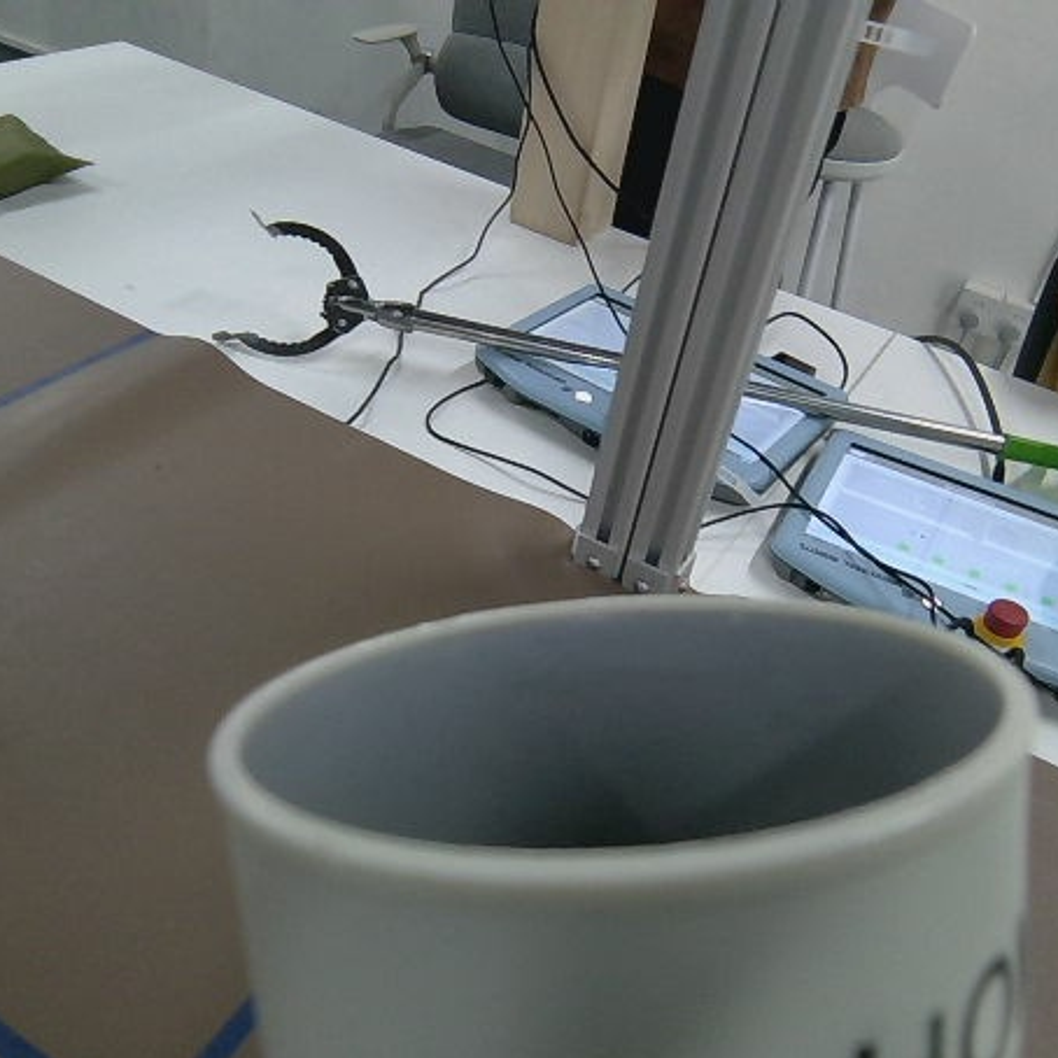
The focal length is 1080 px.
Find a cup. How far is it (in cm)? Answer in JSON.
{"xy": [597, 856], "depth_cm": 8.4}
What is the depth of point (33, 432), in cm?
67.1
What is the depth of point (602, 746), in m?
0.153
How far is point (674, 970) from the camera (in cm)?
8.4
